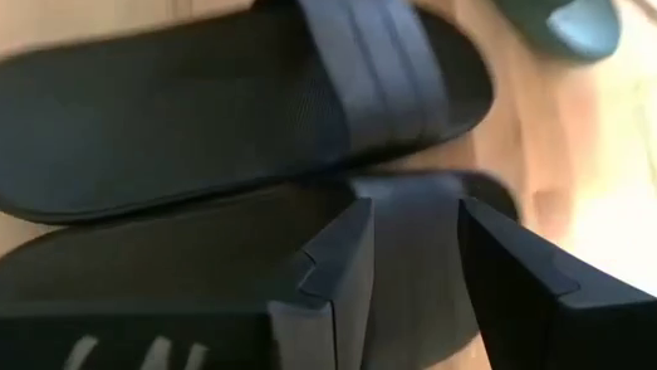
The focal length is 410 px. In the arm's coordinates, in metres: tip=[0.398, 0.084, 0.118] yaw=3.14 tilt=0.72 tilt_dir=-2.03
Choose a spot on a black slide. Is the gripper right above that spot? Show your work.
Black slide: at (329, 79)
Spot straight below the gripper: (319, 238)
Error right in the image ≈ -0.013 m (measured parallel to the ground, though from here the point appears right of the landing spot)
Error up in the image ≈ 0.063 m
Image right, in the arm's axes = (cos(yaw), sin(yaw)) = (cos(3.14), sin(3.14)) = (-1.000, 0.002)
Image up, in the arm's axes = (-sin(yaw), cos(yaw)) = (-0.002, -1.000)
Move = error right × image right + error up × image up = -0.013 × (-1.000, 0.002) + 0.063 × (-0.002, -1.000) = (0.013, -0.063) m
Goal = tip + move = (0.398, 0.084) + (0.013, -0.063) = (0.411, 0.021) m
Length of the move = √(0.013² + (-0.063)²) = 0.064 m
Lined up (within 0.02 m)? 0.064 ≥ 0.02, so no
